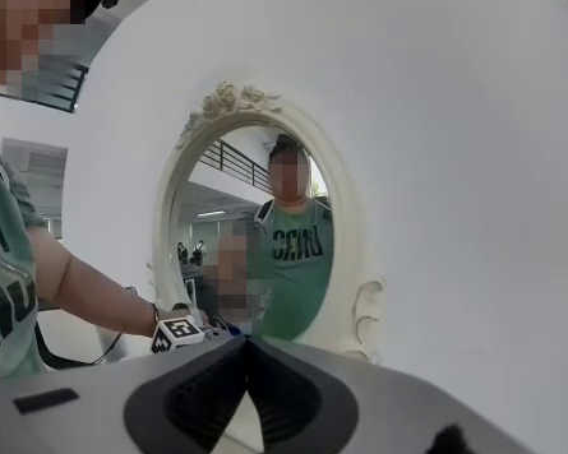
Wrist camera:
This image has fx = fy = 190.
Along the camera's viewing axis, the surface at (364, 129) is 30.6 cm out.
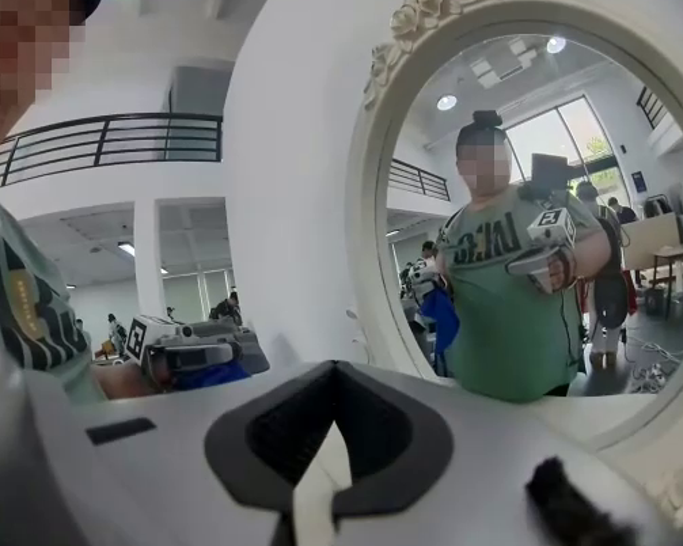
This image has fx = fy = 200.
Along the camera's viewing axis, the surface at (318, 341) is 55.9 cm out.
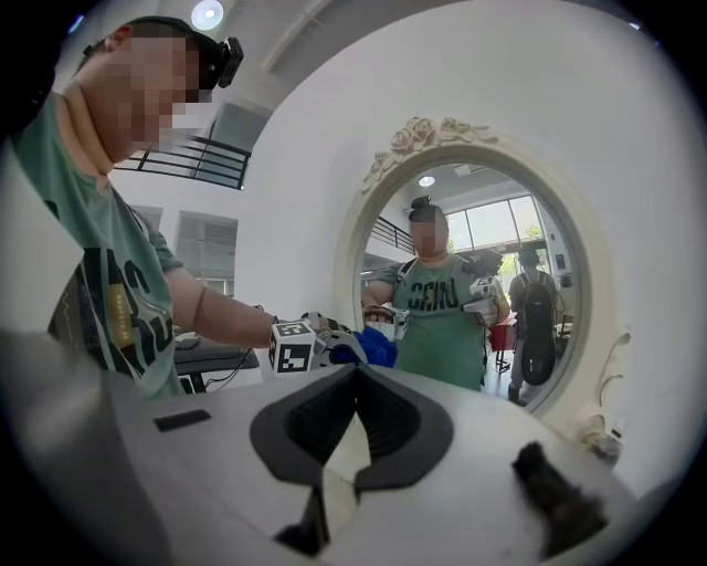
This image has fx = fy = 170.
Along the camera's viewing axis, the surface at (373, 343) is 35.8 cm out.
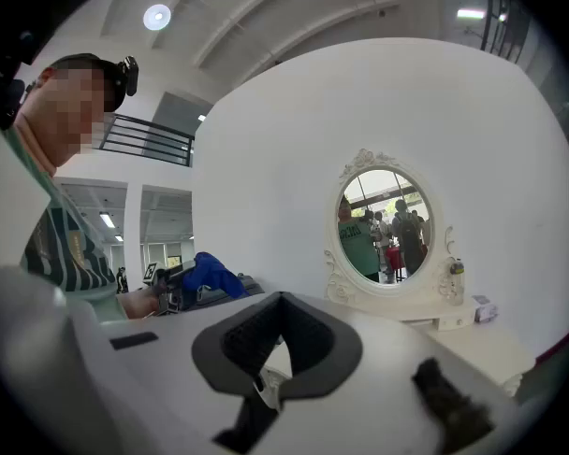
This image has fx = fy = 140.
Along the camera's viewing axis, the surface at (381, 112) is 53.7 cm out.
